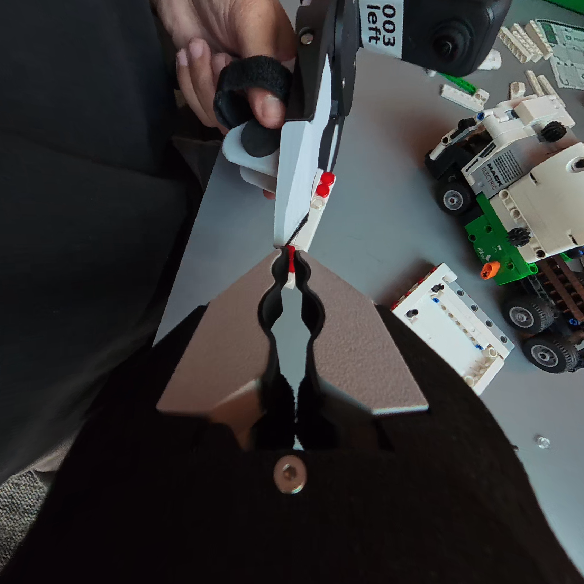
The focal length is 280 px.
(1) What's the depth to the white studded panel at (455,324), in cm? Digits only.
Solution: 22.5
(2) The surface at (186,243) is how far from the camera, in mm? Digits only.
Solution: 224
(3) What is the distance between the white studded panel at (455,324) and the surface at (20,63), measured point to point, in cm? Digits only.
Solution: 28.8
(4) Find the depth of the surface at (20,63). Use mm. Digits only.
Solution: 105
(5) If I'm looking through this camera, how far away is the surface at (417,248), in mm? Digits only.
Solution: 240
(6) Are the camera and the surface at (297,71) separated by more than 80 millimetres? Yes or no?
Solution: yes
